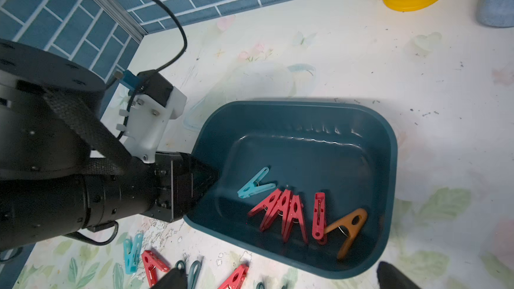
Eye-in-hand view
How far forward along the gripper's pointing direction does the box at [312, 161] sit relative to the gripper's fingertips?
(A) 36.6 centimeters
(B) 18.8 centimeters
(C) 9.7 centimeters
(B) 18.8 centimeters
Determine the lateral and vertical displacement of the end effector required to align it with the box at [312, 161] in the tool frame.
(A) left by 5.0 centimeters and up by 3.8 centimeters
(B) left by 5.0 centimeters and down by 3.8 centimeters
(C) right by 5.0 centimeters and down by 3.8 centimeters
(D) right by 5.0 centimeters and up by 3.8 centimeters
(C) right by 5.0 centimeters and down by 3.8 centimeters
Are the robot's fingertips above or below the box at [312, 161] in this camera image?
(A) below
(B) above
(A) below
